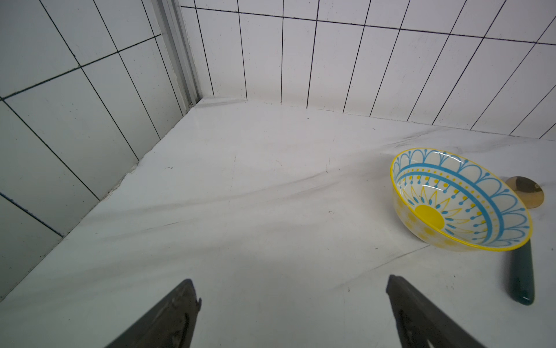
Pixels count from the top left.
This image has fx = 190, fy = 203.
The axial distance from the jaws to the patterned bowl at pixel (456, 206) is 12.1 centimeters.
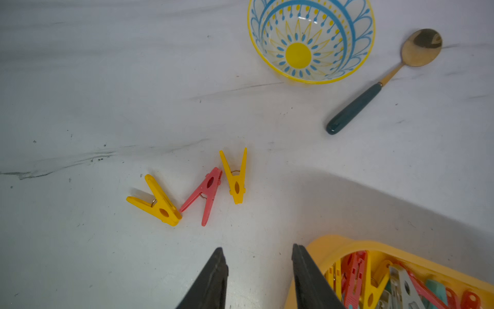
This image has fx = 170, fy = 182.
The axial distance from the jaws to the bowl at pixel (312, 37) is 18.0 centimeters.
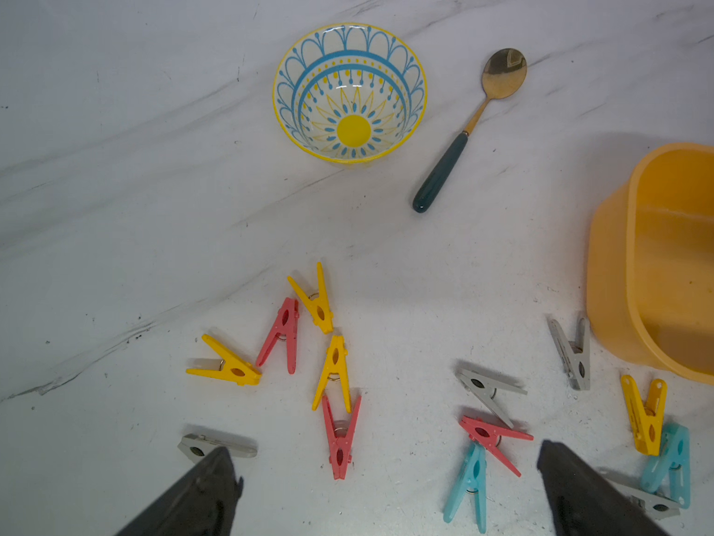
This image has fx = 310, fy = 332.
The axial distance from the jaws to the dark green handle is 22.9 centimeters.
